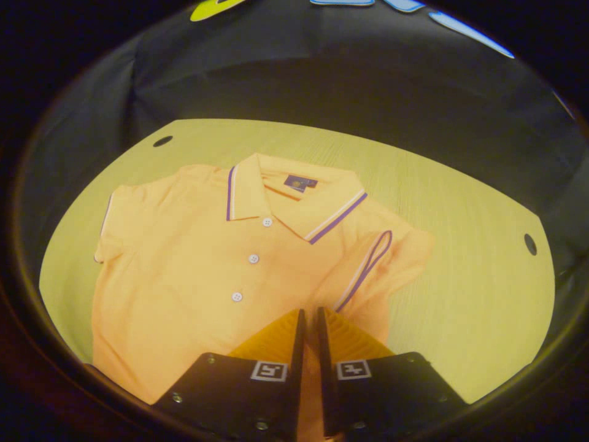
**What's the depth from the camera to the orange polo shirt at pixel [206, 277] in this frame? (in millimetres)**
~166 mm.

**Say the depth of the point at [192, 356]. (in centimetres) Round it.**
~11 cm.

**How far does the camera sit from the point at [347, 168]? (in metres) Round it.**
~0.28 m.

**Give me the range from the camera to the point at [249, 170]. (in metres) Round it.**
~0.25 m.

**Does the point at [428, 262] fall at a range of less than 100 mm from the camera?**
No.

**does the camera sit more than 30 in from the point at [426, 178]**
No.

